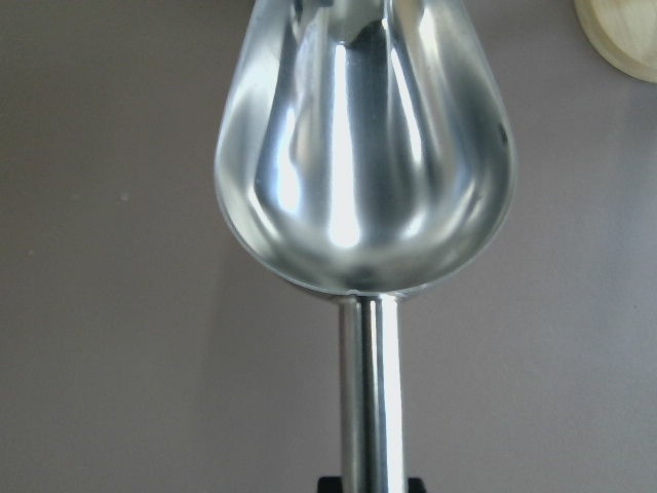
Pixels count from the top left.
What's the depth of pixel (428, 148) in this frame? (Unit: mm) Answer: The depth is 144 millimetres.
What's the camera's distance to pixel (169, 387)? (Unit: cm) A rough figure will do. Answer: About 36 centimetres.
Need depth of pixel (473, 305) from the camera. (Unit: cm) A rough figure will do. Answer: Estimated at 36 centimetres.
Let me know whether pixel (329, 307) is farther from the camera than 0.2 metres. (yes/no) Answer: yes
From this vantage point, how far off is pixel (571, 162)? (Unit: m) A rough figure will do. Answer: That's 0.36 metres.
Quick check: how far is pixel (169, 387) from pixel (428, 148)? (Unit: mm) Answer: Around 298 millimetres.
